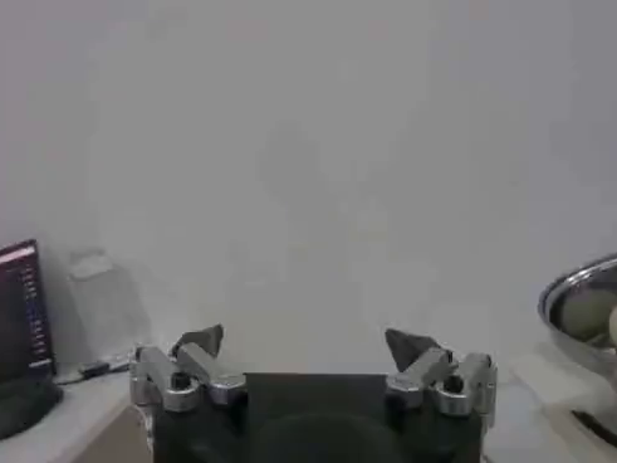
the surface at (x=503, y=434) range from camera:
22 in
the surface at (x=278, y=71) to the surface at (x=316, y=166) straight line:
6 in
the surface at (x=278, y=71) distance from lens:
26 in
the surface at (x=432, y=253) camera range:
26 in
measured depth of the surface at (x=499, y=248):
25 in
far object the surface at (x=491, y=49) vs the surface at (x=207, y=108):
The surface at (x=207, y=108)
